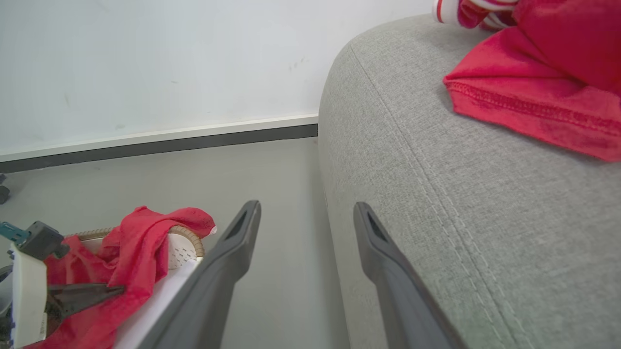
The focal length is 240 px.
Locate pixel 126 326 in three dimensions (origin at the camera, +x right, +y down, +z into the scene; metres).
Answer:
(-0.262, 0.192, 0.329)

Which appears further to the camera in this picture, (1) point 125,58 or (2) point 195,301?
(1) point 125,58

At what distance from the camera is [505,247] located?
0.096 metres

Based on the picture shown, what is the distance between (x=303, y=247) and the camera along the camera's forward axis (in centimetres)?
46.6

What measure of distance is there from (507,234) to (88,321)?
471 mm

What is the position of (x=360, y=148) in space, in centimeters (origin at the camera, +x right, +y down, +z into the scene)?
(4.2, -3.7, 19.2)

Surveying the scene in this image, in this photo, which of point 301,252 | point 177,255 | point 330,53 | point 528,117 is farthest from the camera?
point 330,53

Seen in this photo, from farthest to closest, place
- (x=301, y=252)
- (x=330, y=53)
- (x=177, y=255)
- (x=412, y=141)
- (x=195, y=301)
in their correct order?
(x=330, y=53), (x=301, y=252), (x=177, y=255), (x=412, y=141), (x=195, y=301)

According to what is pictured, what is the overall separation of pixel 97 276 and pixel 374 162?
40.5cm

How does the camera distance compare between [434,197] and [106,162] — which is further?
[106,162]

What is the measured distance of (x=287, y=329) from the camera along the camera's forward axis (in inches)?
14.69

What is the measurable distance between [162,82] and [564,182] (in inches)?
26.77

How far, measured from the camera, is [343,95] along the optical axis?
24.3 centimetres

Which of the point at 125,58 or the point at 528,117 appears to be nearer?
the point at 528,117

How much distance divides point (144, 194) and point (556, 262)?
69.6 centimetres

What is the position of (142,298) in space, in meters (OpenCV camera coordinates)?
(-0.233, 0.148, 0.325)

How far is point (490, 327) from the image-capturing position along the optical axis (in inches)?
3.47

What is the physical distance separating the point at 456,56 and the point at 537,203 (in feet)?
0.450

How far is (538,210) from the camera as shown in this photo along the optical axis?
0.097 meters

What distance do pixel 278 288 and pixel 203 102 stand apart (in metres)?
0.476

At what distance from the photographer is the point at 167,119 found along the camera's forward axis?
60.8 cm

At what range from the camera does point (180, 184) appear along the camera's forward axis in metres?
0.588

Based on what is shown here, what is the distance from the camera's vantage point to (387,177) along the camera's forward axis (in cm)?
15.5
